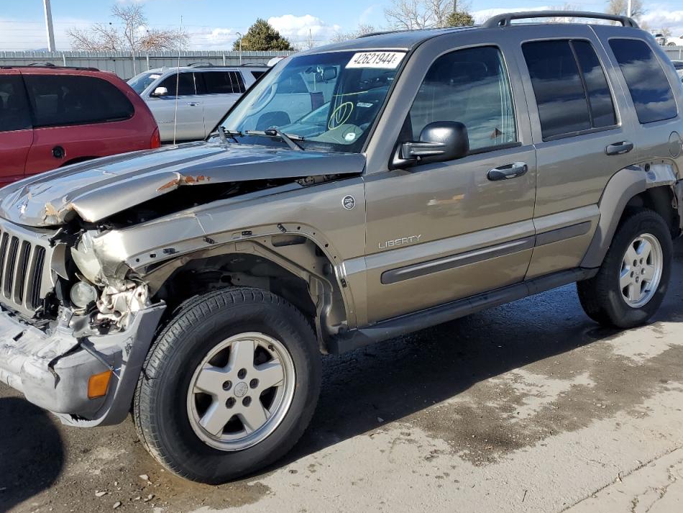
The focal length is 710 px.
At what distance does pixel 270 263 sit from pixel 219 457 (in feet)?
2.97

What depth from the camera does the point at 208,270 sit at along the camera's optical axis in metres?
3.25

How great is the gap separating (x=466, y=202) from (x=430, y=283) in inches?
18.9

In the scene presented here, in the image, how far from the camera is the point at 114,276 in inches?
119

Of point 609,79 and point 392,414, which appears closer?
point 392,414

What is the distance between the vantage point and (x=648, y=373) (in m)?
4.38

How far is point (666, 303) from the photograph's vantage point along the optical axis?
5740mm

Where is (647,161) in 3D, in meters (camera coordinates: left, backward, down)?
(-2.09, -4.84, -0.65)

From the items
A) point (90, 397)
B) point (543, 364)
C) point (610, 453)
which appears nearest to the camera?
point (90, 397)

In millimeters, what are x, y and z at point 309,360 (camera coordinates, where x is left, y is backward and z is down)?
(149, -3336, 481)

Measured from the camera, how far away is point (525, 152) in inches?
161

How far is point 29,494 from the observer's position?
3187mm

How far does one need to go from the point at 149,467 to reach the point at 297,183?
1.51m

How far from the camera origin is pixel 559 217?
4.35 meters

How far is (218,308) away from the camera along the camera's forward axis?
304 cm

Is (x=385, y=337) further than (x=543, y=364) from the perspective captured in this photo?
No

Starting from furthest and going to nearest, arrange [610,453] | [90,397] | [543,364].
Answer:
[543,364] → [610,453] → [90,397]

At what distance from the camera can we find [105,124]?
321 inches

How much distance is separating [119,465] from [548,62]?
3.33 meters

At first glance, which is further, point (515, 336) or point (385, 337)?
point (515, 336)

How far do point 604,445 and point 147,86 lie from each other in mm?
13244

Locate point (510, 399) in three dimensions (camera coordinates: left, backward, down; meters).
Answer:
(-0.96, -4.05, 0.81)

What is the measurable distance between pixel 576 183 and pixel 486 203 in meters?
0.81
